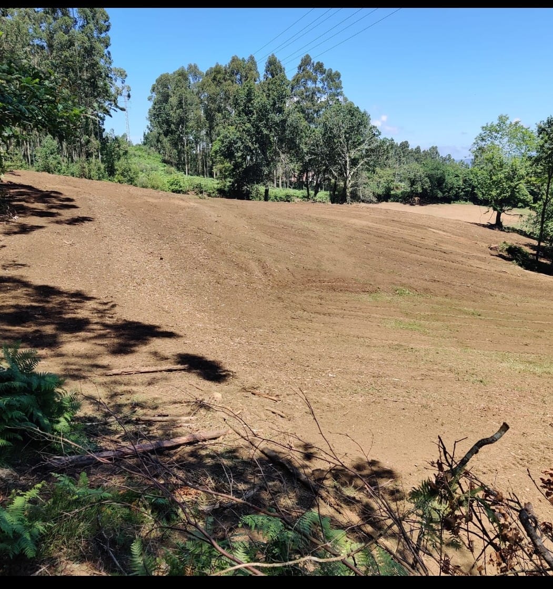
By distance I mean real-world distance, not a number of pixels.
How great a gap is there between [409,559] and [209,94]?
226 ft

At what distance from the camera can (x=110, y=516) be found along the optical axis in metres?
2.41

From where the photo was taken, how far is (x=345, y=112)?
121ft

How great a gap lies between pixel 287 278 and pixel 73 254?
580cm

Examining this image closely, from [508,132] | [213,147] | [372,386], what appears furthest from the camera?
[213,147]

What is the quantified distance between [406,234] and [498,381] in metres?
12.7

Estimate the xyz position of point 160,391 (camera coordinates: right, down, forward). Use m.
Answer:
(-1.48, 1.23, 5.05)

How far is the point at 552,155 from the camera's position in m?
15.6

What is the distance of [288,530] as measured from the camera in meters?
2.13

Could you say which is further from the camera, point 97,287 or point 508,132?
point 508,132

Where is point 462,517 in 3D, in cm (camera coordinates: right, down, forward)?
(98, 118, 209)

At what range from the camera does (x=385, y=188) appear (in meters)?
54.2

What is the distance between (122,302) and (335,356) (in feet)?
15.1

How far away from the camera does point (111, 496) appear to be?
2488 mm

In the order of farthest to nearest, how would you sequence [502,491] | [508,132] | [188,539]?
[508,132] → [502,491] → [188,539]

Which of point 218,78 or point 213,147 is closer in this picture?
point 213,147

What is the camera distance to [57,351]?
5711 mm

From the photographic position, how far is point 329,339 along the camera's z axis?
25.9 feet

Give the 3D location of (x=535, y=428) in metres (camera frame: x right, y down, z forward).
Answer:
(3.43, 1.78, 5.23)

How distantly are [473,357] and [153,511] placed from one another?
6.88 metres

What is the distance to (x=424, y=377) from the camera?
6520 millimetres

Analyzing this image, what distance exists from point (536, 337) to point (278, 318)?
608cm

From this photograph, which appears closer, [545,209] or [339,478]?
[339,478]
